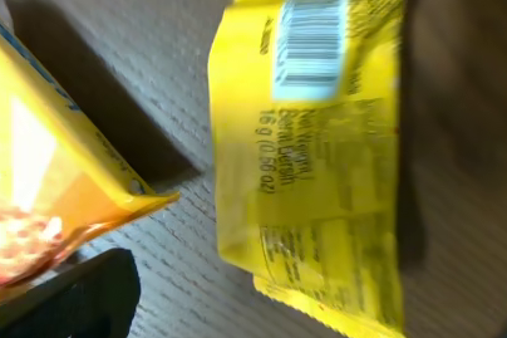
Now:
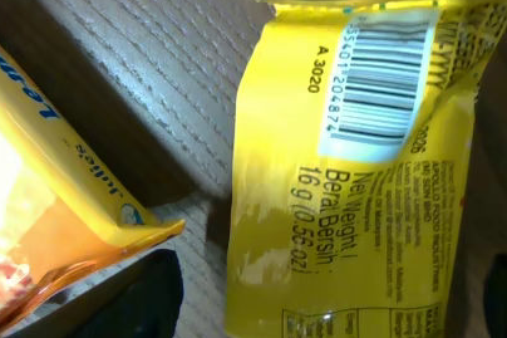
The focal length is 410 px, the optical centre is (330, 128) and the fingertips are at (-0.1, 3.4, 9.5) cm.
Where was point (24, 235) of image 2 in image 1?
[56, 200]
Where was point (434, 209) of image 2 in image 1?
[372, 136]
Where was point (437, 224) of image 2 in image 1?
[375, 148]
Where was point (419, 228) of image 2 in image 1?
[361, 152]
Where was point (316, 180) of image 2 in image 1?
[273, 119]
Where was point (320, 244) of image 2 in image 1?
[281, 168]
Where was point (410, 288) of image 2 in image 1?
[359, 200]
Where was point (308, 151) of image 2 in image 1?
[264, 99]
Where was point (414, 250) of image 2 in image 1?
[359, 170]
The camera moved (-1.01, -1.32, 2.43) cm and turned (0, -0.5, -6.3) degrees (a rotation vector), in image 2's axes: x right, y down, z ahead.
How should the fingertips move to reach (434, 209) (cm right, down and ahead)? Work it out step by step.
In image 1: (372, 136)
Lens distortion: small
With the camera's turn undone = (372, 136) rotated by (0, 0.5, 6.3) degrees = (374, 141)
Shift in y = 141 − 209 = -68 px
Pixels from centre = 141 − 128 = 13 px
Depth = (focal length × move down − pixels from centre × move ahead) / shift = (410 × (-1.32) − 13 × 2.43) / (-68) = (-541.2 − 31.59) / (-68) = -572.79 / (-68) = 8.4 cm
Right of the camera = (x − centre x) × depth / focal length = (434 − 330) × 8.4 / 410 = 2.1 cm
Down from the camera = (y − centre y) × depth / focal length = (209 − 128) × 8.4 / 410 = 1.7 cm
From the fingertips = (right, down, depth) − fingertips = (2.1, 1.7, 8.4) − (-0.1, 3.4, 9.5) = (2.2, -1.7, -1.1) cm
Is that point where the fingertips would close? no
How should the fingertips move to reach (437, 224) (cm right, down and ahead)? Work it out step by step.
In image 1: (375, 148)
Lens distortion: small
With the camera's turn undone = (375, 148) rotated by (0, 0.5, 6.3) degrees = (376, 153)
Shift in y = 153 − 224 = -71 px
Pixels from centre = 153 − 128 = 25 px
Depth = (focal length × move down − pixels from centre × move ahead) / shift = (410 × (-1.32) − 25 × 2.43) / (-71) = (-541.2 − 60.75) / (-71) = -601.95 / (-71) = 8.5 cm
Right of the camera = (x − centre x) × depth / focal length = (437 − 330) × 8.5 / 410 = 2.2 cm
Down from the camera = (y − centre y) × depth / focal length = (224 − 128) × 8.5 / 410 = 2.0 cm
From the fingertips = (right, down, depth) − fingertips = (2.2, 2.0, 8.5) − (-0.1, 3.4, 9.5) = (2.3, -1.4, -1.0) cm
Is that point where the fingertips would close? maybe
